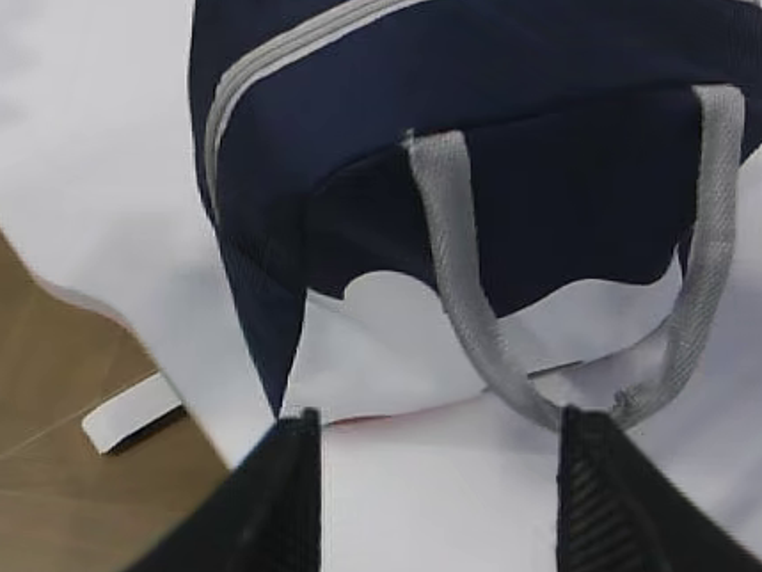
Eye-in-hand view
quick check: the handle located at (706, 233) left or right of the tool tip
right

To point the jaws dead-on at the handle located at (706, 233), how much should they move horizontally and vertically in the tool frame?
right: 0.101 meters, then down: 0.040 meters

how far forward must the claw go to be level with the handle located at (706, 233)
0.194 meters

